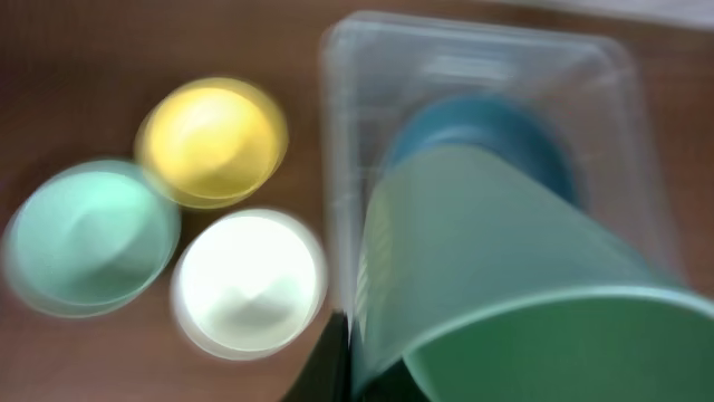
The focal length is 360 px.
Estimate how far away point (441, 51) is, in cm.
32.2
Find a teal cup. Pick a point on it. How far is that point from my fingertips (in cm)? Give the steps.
Where the fingertips would meet: pixel (354, 330), depth: about 9.5 cm
Teal cup: pixel (93, 229), depth: about 33.5 cm
Ahead = object depth - fingertip depth = 33.5 - 9.5 = 24.0 cm
Right of the fingertips: about -24.7 cm
Down from the fingertips: about -0.8 cm
Distance = sqrt(ahead^2 + right^2 + down^2) = sqrt(24.0^2 + (-24.7)^2 + (-0.8)^2) = 34.4 cm
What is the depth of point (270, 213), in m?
0.374
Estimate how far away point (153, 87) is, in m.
0.384
